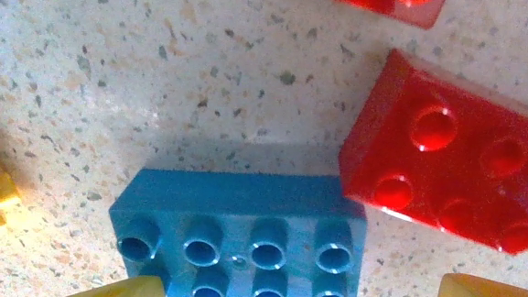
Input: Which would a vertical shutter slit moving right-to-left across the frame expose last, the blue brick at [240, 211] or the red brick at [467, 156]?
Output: the blue brick
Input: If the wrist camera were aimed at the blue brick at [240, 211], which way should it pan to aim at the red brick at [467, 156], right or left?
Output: right
